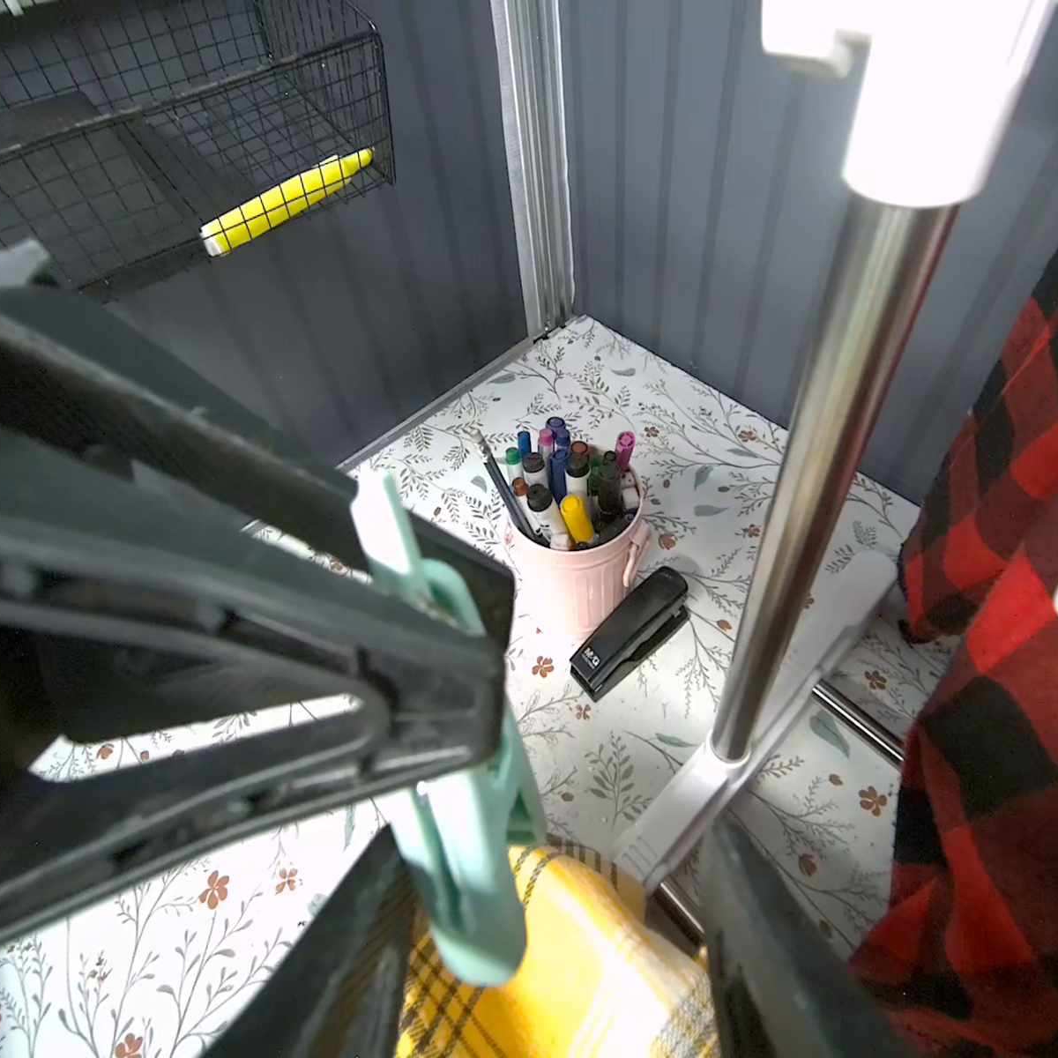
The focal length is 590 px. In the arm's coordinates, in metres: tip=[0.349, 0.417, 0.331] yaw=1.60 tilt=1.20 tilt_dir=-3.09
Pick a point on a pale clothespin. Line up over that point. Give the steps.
Pale clothespin: at (481, 897)
Going straight down, the gripper lands at: (594, 988)
Error right in the picture ≈ -0.011 m
Error up in the picture ≈ -0.009 m (measured in the arm's xy plane; from this camera angle, the point appears above the landing spot)
Picture right, in the arm's axes = (cos(yaw), sin(yaw)) = (cos(1.60), sin(1.60)) = (-0.029, 1.000)
Picture up, in the arm's axes = (-sin(yaw), cos(yaw)) = (-1.000, -0.029)
Move = error right × picture right + error up × picture up = -0.011 × (-0.029, 1.000) + (-0.009) × (-1.000, -0.029) = (0.009, -0.011) m
Goal = tip + move = (0.349, 0.417) + (0.009, -0.011) = (0.358, 0.406) m
Length of the move = √(0.009² + (-0.011)²) = 0.014 m
Lined up to begin with (within 0.02 m)? 0.014 < 0.02, so yes
